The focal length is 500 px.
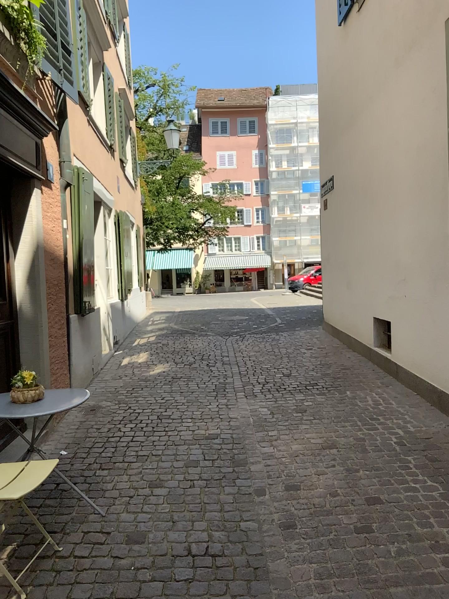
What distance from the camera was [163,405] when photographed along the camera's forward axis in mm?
4801

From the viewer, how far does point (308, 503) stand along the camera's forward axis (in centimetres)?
284

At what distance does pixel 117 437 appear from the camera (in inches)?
154

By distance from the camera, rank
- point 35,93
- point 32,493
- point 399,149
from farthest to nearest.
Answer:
point 399,149 → point 35,93 → point 32,493

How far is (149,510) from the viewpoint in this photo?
9.26 ft

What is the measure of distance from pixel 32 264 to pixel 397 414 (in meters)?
3.25

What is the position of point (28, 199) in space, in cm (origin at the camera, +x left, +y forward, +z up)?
(158, 401, 79)

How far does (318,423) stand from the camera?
4.10 m

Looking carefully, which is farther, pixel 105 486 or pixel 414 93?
pixel 414 93

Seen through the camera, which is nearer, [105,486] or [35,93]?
[105,486]

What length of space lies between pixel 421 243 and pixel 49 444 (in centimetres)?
360

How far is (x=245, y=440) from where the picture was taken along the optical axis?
385cm

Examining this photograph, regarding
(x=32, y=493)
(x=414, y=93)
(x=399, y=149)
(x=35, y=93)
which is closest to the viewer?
(x=32, y=493)

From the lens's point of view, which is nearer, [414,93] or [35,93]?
[35,93]

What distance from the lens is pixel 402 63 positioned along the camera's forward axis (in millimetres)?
4695

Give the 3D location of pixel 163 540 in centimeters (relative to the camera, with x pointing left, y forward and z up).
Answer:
(31, 254, -123)

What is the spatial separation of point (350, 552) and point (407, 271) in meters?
3.14

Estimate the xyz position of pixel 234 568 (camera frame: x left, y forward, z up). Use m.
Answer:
(-0.04, 2.31, -1.25)

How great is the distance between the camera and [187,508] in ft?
9.34

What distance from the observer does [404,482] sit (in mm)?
3014

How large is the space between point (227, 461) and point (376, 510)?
1101mm

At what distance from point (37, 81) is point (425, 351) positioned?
4.10 m

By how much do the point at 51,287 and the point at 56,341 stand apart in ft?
1.54
